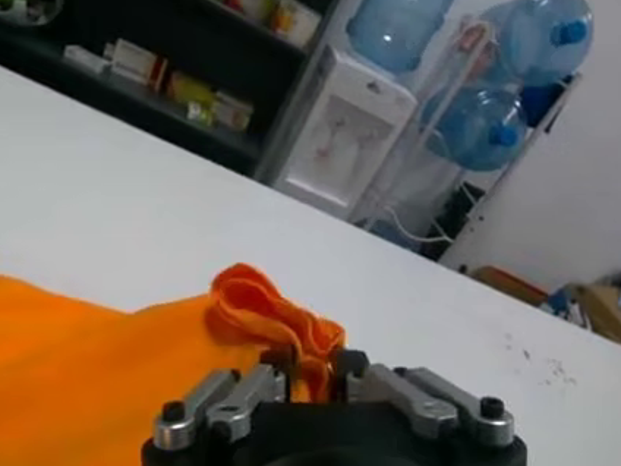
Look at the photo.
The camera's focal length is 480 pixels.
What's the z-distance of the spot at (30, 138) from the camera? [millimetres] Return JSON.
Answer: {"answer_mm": 459}
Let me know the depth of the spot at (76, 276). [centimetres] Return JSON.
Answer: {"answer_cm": 34.7}
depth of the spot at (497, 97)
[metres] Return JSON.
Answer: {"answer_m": 1.639}
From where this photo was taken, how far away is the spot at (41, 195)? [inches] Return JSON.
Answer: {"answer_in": 15.8}
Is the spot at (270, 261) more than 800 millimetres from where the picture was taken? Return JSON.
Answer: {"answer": false}
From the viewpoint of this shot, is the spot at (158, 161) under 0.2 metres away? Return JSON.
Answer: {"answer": false}
